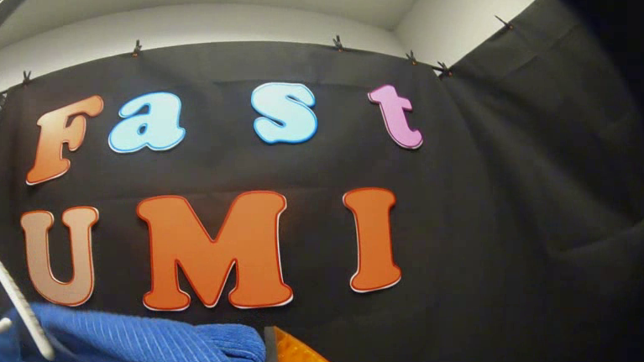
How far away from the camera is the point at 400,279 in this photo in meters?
0.72

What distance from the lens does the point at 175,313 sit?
493mm

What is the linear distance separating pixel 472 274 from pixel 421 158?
1.685 feet

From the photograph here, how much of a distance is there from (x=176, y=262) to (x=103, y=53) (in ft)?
5.05

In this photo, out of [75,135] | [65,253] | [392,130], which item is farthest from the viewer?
[392,130]

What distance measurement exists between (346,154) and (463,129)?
734mm

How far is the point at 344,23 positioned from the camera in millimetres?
2023

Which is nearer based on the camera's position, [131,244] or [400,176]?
[131,244]

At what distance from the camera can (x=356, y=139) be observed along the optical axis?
87.2 centimetres

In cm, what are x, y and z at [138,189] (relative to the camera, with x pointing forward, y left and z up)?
(58.6, 47.3, -1.3)

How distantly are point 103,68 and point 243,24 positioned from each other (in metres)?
1.10

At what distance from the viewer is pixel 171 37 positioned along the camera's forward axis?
1260 millimetres

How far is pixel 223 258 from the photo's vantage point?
0.59 meters

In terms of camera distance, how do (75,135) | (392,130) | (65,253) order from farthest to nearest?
(392,130)
(75,135)
(65,253)

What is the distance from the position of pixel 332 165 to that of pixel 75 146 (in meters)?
0.81

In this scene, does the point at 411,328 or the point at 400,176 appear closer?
the point at 411,328

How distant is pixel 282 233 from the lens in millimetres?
664

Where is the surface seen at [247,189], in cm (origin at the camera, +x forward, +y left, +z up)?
(68.0, 19.3, -2.4)

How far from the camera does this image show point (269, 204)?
681mm

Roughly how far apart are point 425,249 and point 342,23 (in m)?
2.15

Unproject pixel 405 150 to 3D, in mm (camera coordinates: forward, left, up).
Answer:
(936, -306, 127)

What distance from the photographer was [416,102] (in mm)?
1104

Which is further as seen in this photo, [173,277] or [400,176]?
[400,176]
